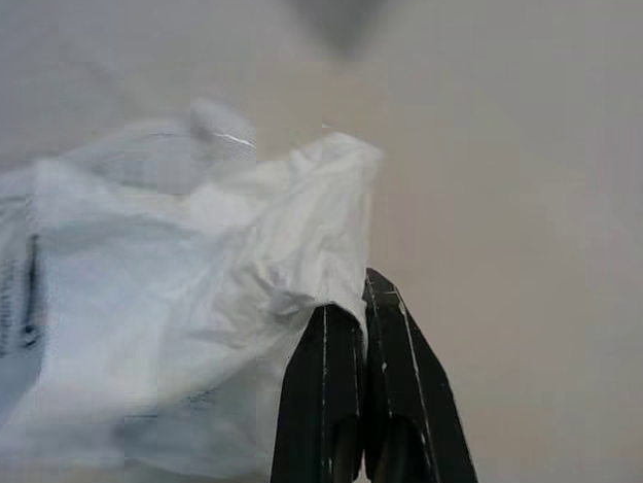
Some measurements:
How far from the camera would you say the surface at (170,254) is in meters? 0.128
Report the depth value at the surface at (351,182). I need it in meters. 0.106
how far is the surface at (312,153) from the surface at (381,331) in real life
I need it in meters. 0.066
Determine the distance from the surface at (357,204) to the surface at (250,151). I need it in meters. 0.073
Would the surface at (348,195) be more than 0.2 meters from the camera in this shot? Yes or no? No
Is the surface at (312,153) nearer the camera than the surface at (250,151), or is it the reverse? surface at (312,153)
